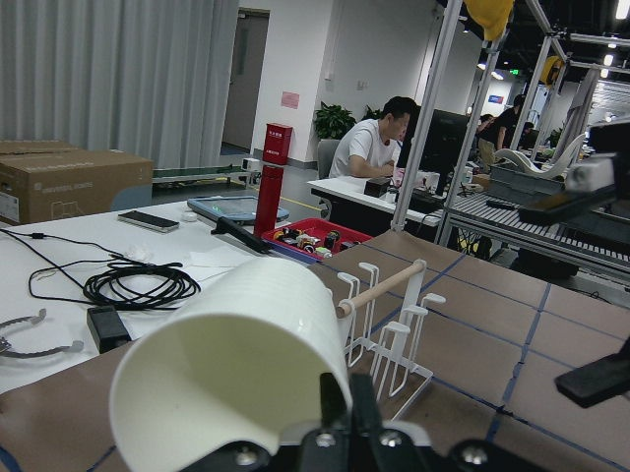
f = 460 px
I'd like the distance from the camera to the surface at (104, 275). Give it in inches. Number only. 37.8
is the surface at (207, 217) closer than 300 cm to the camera yes
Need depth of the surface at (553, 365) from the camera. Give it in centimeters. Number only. 83.0
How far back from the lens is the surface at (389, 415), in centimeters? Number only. 61.5
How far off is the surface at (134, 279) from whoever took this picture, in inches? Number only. 38.9
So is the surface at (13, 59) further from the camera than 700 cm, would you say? no
